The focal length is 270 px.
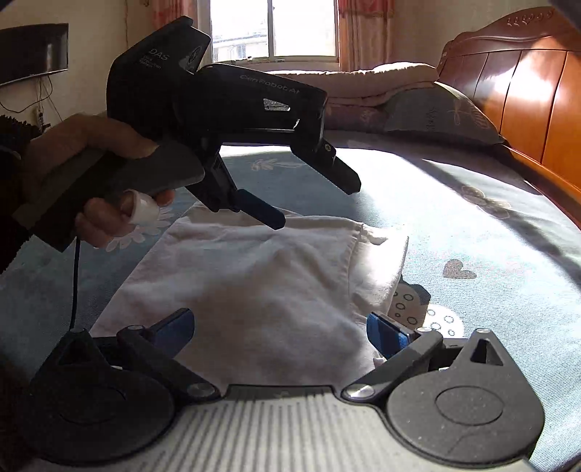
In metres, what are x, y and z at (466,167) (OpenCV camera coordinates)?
(0.496, -0.203, 0.567)

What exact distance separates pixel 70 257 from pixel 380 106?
103.6cm

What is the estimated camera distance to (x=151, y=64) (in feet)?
0.435

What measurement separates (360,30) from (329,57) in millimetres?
462

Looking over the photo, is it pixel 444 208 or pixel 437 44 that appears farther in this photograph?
pixel 437 44

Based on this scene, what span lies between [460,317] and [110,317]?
0.317 meters

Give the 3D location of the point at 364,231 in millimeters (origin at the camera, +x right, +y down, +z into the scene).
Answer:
(92, -14, 285)

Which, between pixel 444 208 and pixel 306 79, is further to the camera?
pixel 306 79

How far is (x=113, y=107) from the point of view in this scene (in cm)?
13.6

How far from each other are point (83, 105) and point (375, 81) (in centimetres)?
222.7

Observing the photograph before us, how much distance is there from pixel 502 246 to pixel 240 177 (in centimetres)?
46.7

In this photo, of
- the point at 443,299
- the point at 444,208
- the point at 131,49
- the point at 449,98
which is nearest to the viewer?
the point at 131,49

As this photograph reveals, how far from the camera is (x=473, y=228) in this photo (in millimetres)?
317

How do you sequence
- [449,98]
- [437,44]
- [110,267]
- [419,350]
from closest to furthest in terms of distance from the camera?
1. [419,350]
2. [110,267]
3. [449,98]
4. [437,44]

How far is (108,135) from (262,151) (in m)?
0.569

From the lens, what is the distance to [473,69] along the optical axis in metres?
0.805

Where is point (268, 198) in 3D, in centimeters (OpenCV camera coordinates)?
(-1.9, -7.0, 41.6)

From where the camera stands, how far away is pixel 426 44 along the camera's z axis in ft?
5.186

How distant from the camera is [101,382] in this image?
5.0cm

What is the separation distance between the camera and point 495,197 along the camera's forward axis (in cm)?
41.0

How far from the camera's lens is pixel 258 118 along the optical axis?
0.155m

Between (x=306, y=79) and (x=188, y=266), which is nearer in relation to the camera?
(x=188, y=266)

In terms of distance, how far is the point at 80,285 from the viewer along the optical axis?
242 mm
